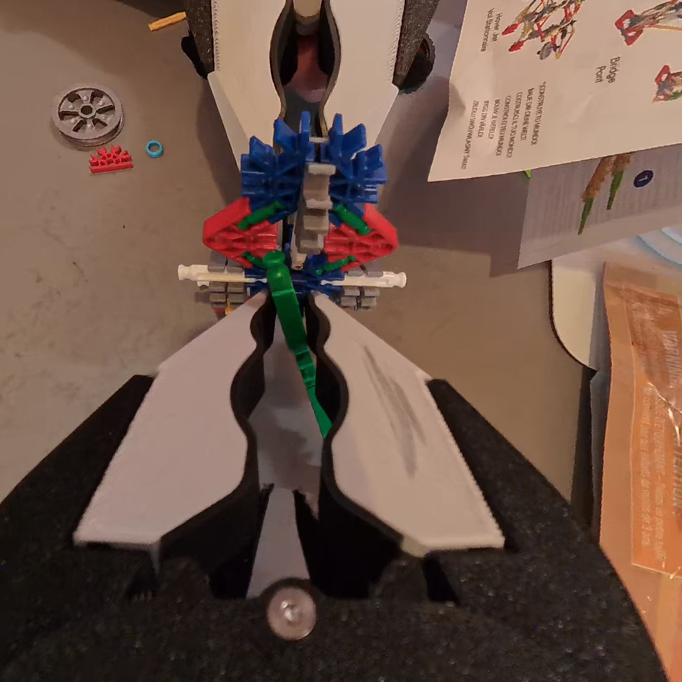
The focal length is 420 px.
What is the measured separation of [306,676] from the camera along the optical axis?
0.05 metres

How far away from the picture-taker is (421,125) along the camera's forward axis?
0.905ft

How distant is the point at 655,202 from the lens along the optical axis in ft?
0.59

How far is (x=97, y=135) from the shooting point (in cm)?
22.3

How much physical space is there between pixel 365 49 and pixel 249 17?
0.127 ft

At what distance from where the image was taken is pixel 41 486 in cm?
6.5

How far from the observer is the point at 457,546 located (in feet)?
0.21

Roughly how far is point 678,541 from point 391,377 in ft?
0.67

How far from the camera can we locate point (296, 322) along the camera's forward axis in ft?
0.42

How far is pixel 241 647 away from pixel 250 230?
104 mm

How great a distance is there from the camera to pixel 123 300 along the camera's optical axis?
211mm

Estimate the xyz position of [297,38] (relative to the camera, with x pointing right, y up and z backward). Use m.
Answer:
(-0.020, 0.126, -0.175)

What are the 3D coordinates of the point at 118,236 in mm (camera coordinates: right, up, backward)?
(-123, 58, -219)

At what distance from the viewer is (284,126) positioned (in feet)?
0.34

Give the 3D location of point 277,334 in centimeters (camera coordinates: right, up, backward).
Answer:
(-3.6, 0.4, -22.3)
